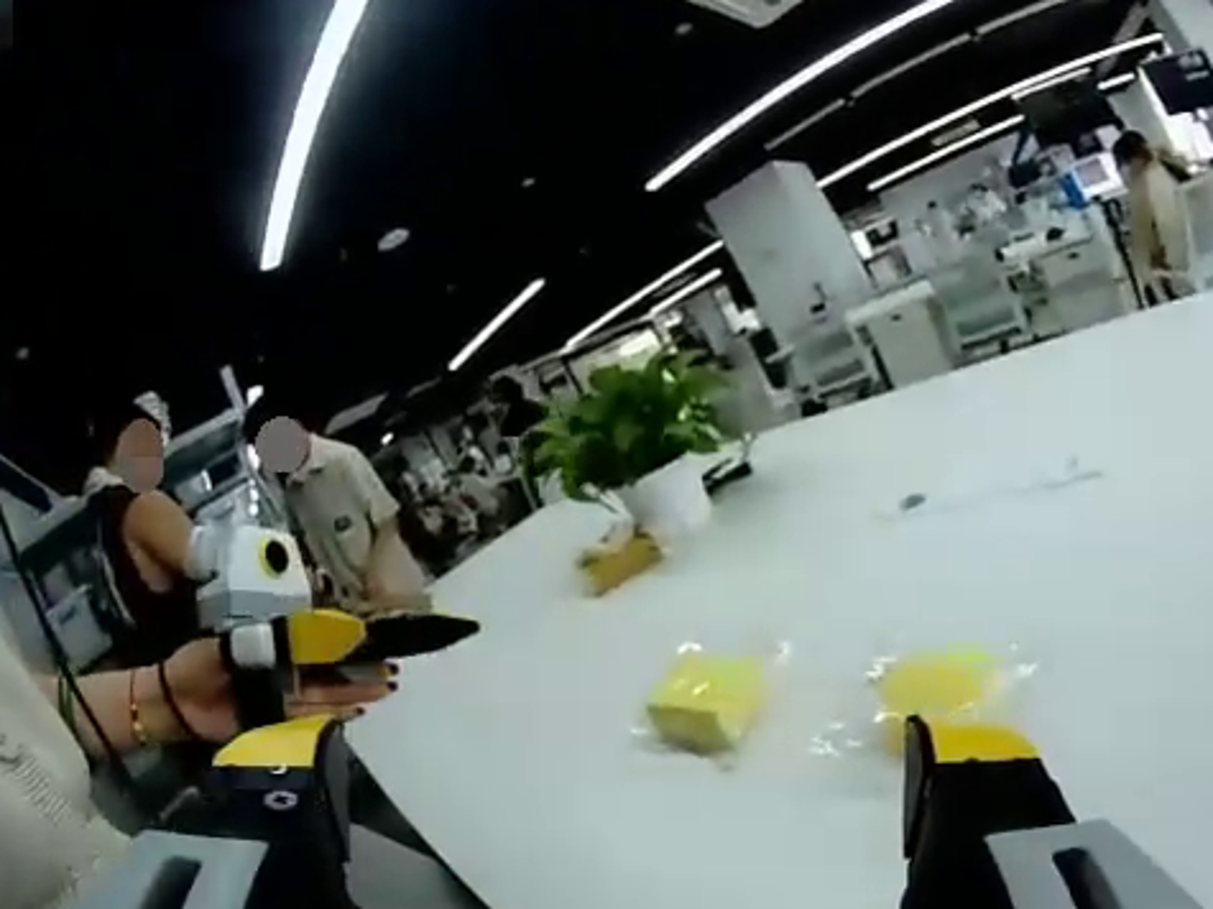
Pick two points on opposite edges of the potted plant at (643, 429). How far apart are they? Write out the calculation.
Physical size: about 26.9 cm
Edge pixels: (613, 495), (678, 356)
Size in pixels = sqrt((678 - 613)^2 + (495 - 356)^2) = 153 px
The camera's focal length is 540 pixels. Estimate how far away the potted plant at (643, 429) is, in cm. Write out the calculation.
Distance from the camera = focal length * physical size / size in pixels = 540 * 26.9 / 153 = 94.9 cm
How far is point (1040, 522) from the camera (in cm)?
39.7
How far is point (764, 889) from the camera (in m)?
0.241
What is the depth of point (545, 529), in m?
1.728
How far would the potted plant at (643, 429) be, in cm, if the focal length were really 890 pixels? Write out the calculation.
Distance from the camera = focal length * physical size / size in pixels = 890 * 26.9 / 153 = 156.5 cm
